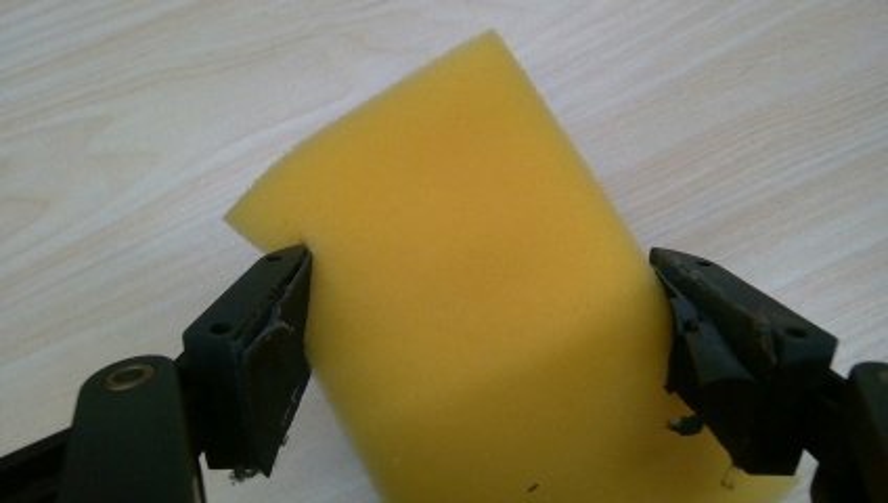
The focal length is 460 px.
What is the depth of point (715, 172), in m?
0.16
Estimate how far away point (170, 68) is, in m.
0.17
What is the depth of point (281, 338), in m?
0.08
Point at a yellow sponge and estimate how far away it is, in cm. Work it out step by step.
Position in the image: (489, 315)
Edge pixels: (351, 433), (642, 255)
Size in the image = sqrt((642 - 351)^2 + (433 - 255)^2) = 341 px
Real size: about 7.1 cm
Distance = focal length * real size / size in the image = 460 * 7.1 / 341 = 9.6 cm
